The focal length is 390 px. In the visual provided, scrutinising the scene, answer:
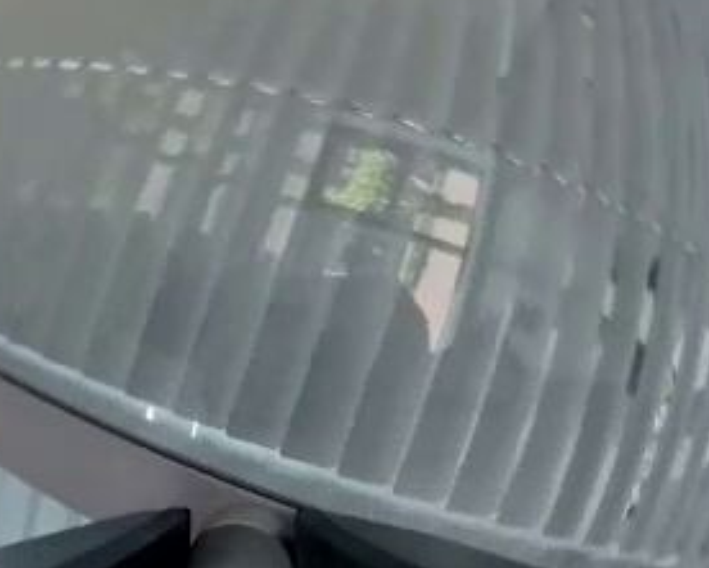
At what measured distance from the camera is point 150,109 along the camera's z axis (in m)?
0.123

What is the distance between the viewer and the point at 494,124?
0.134 metres

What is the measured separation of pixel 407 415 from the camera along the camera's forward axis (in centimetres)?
11.4

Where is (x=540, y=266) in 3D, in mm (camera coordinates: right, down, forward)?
(61, -7, 129)

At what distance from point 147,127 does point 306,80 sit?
0.058 meters

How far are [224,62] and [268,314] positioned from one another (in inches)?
3.72

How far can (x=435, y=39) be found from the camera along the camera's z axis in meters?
0.139

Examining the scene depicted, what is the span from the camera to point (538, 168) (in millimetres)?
134

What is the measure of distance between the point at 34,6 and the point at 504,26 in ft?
0.680

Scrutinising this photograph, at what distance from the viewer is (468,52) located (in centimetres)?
13.9

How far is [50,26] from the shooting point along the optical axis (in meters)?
0.125

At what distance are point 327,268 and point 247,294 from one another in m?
0.026

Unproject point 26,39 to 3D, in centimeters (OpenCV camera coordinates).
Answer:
(-13.8, -11.9, 12.3)

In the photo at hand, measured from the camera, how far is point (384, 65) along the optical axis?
0.440 ft

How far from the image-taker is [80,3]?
5.06 inches

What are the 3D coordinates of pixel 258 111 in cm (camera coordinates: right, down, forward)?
(-3.1, -6.0, 12.7)

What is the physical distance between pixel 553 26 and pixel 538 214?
0.289 feet

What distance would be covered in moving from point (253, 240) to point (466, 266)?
2.65 inches
